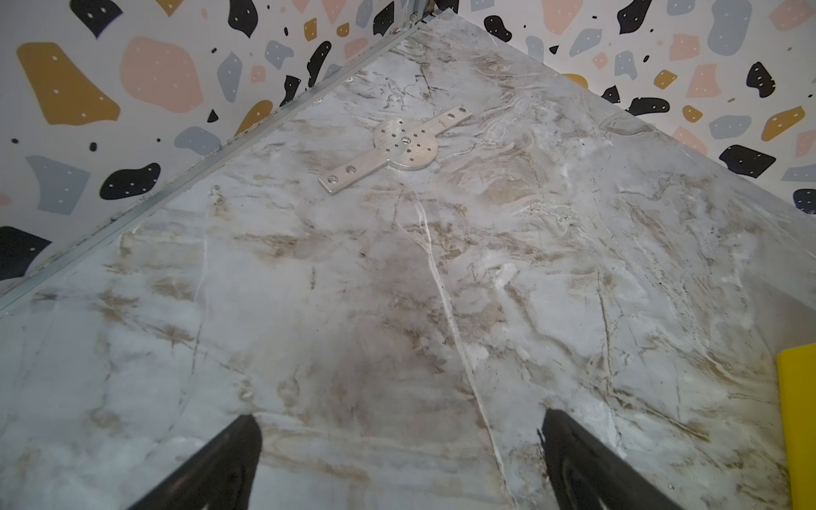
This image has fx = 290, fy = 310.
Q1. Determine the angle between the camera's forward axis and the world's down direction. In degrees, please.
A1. 32

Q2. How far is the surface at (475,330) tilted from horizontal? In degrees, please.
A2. 0

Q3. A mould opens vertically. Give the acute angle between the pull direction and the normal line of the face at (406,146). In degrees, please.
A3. 2

